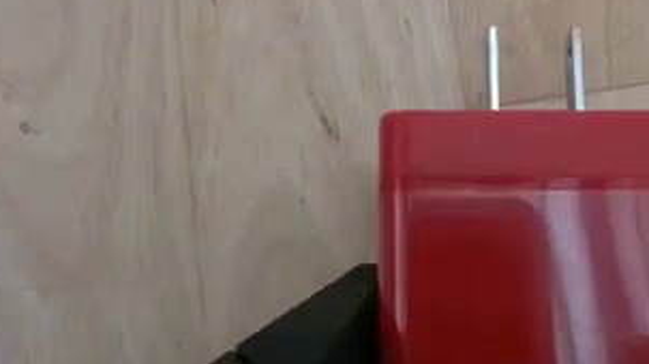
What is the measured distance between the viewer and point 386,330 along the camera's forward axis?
0.272ft

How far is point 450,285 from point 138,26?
7.0cm

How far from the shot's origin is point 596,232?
0.079 m

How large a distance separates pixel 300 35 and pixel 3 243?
2.16 inches

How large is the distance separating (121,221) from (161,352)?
0.021 m

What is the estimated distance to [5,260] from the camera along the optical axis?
115 millimetres

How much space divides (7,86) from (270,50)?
0.133 ft

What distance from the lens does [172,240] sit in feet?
0.372

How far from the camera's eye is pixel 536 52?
0.371 ft

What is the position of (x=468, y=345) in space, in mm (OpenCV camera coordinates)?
(17, 19, 80)

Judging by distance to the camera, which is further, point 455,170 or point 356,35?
point 356,35

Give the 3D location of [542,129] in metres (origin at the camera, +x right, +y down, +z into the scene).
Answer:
(0.027, -0.006, 0.081)

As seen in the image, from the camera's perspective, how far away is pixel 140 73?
11.8cm

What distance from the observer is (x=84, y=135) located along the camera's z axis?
4.62 inches

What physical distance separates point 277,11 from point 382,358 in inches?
2.44

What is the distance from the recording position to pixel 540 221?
0.080 meters

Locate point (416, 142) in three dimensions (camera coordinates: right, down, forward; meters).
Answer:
(0.011, -0.005, 0.084)

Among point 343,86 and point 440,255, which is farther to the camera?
point 343,86

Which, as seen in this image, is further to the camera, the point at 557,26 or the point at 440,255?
the point at 557,26

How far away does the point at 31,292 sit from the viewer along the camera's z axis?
0.114 metres

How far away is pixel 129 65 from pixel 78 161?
1.7 cm
